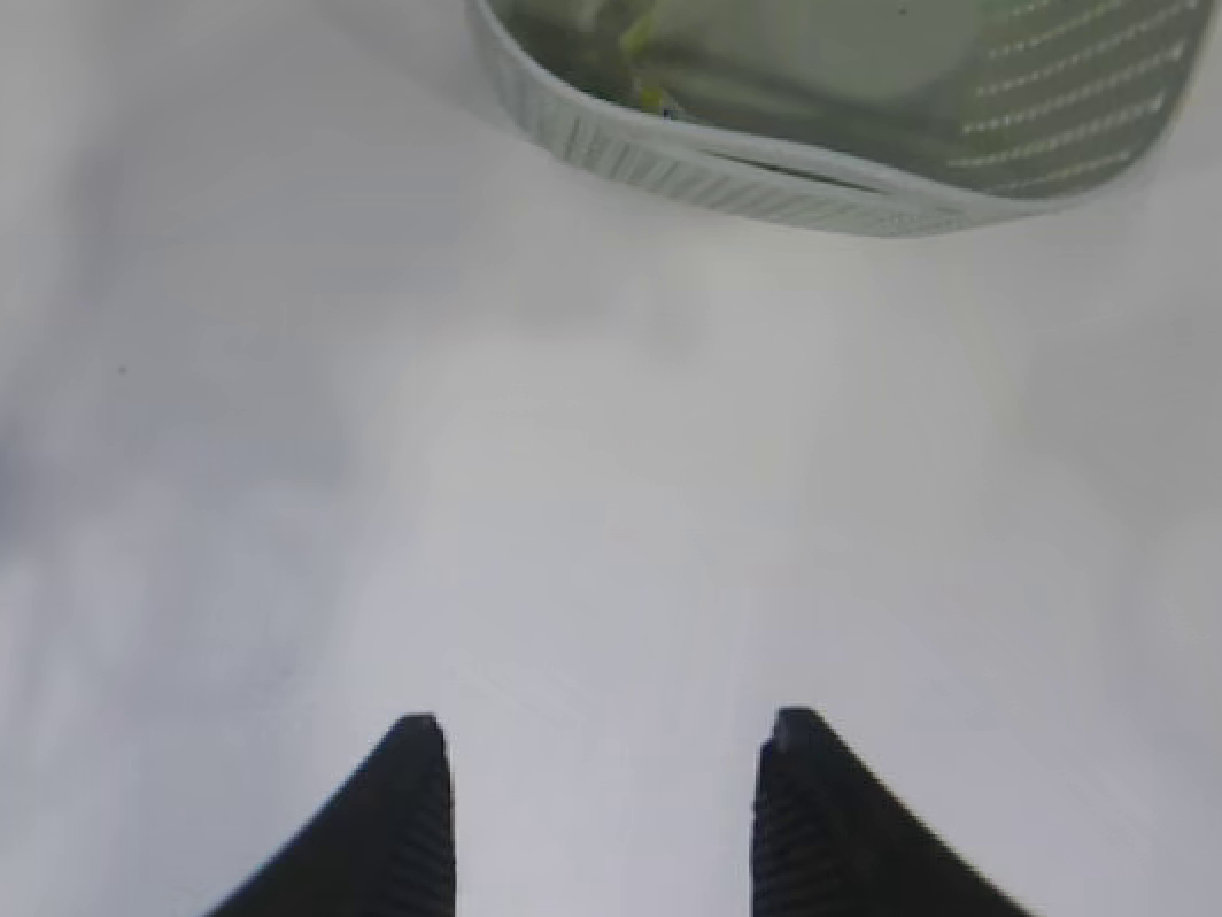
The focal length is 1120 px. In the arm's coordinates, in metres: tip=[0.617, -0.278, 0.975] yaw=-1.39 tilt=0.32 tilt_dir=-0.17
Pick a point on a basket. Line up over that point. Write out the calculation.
Basket: at (1002, 109)
Spot straight below the gripper: (508, 520)
Gap right in the picture ~ 0.135 m
Gap up in the picture ~ 0.110 m
Picture right, in the arm's axes = (cos(yaw), sin(yaw)) = (cos(-1.39), sin(-1.39)) = (0.180, -0.984)
Picture up, in the arm's axes = (-sin(yaw), cos(yaw)) = (0.984, 0.180)
Move = gap right * picture right + gap up * picture up = 0.135 * (0.180, -0.984) + 0.110 * (0.984, 0.180) = (0.133, -0.113) m
New position = tip + move = (0.617, -0.278) + (0.133, -0.113) = (0.750, -0.391) m
Length of the move = sqrt(0.133**2 + (-0.113)**2) = 0.175 m
Lined up already (within 0.02 m)? 0.175 >= 0.02, so no
